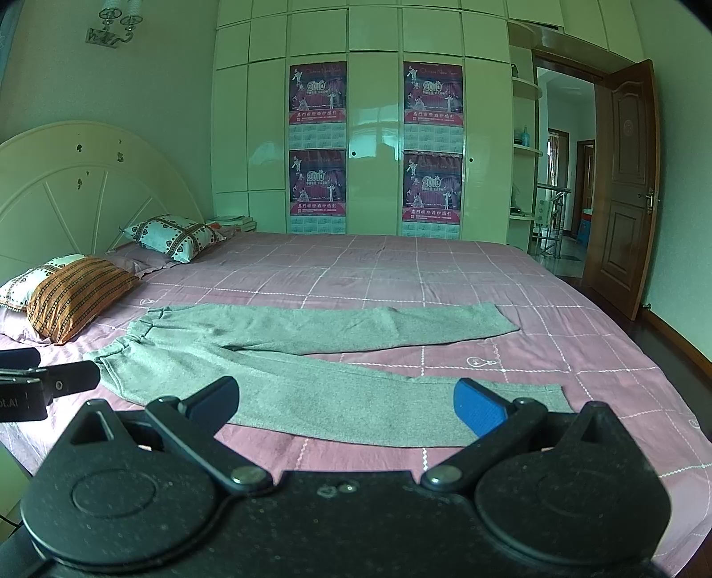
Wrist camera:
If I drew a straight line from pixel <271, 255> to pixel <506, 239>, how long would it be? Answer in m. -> Around 1.61 metres
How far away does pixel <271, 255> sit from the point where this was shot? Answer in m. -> Around 1.27 metres
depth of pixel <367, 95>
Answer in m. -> Around 1.83 metres
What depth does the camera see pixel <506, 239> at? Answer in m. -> Around 2.07 metres
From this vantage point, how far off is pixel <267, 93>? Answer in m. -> Around 1.87 metres
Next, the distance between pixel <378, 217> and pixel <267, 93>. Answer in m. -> Around 1.15 metres
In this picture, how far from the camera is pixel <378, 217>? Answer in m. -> Around 2.14 metres
